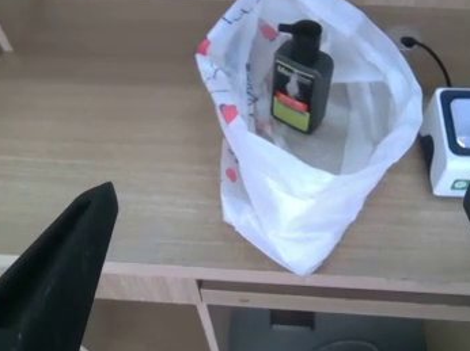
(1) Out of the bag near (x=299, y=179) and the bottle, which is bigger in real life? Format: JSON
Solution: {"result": "bag"}
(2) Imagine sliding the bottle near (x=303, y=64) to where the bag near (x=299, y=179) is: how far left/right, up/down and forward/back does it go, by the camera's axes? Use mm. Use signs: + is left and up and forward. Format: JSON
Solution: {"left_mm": 17, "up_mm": -131, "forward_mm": -102}
